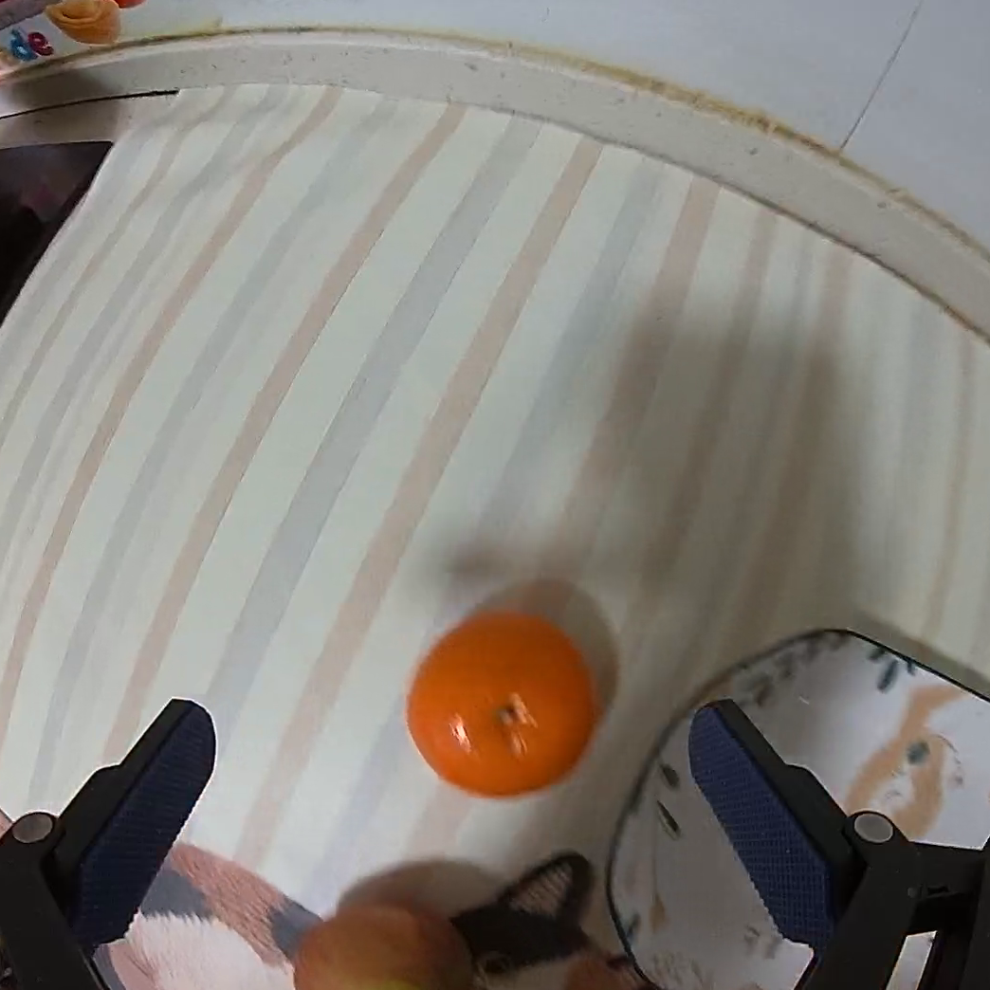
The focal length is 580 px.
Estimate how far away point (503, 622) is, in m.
0.19
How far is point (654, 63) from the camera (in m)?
0.21
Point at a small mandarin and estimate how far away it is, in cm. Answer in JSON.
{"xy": [503, 702], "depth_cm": 17.8}
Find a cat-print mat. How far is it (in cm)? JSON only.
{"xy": [218, 953], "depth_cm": 21.4}
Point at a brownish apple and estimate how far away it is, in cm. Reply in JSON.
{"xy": [384, 981], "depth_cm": 15.4}
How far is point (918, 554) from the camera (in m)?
0.22
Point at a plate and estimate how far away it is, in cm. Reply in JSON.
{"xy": [863, 744], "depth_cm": 19.5}
